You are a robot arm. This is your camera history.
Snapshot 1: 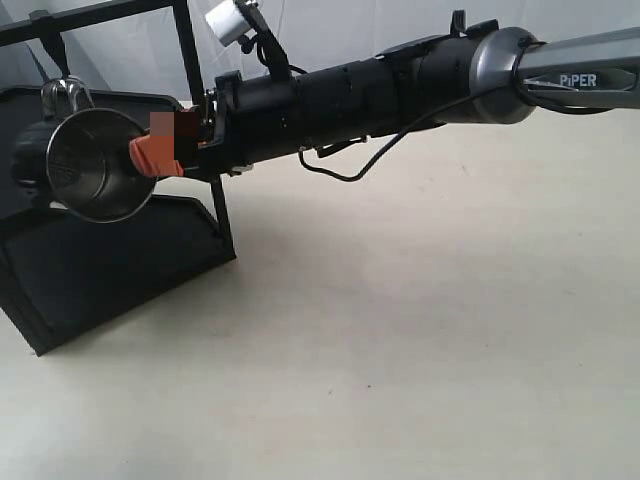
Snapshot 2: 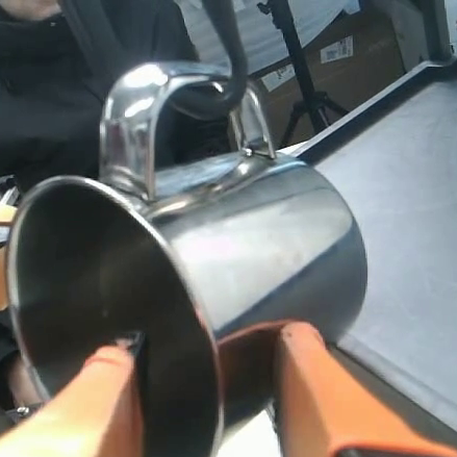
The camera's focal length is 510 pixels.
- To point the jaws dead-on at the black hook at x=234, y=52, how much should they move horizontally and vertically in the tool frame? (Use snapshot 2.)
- Right: 5 mm, up: 68 mm
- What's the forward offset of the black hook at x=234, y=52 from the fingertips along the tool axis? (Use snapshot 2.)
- 27 mm
